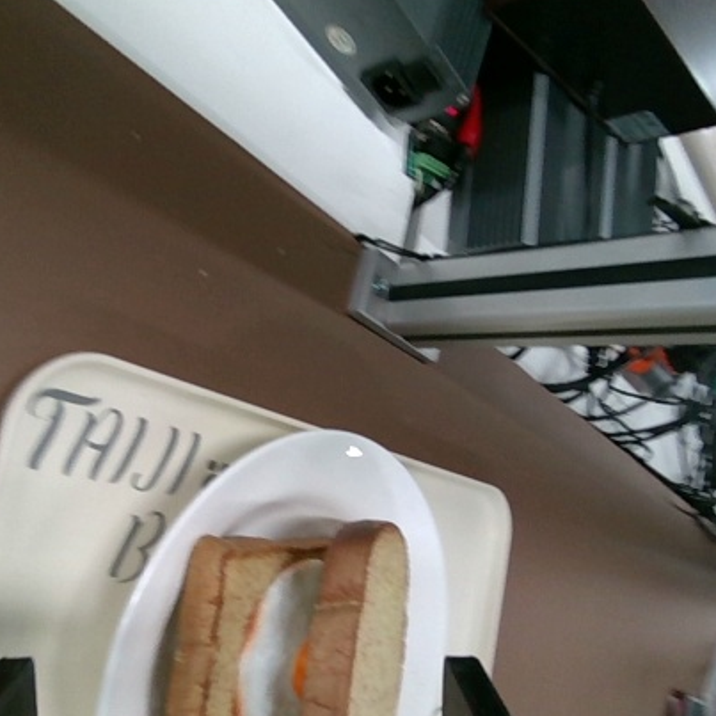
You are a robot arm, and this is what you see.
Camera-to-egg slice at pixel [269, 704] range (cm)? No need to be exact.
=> 29
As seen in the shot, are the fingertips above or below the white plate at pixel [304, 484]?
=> below
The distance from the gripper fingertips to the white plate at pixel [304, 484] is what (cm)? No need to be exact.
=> 18
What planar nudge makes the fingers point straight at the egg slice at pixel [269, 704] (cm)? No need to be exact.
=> right by 0 / down by 7
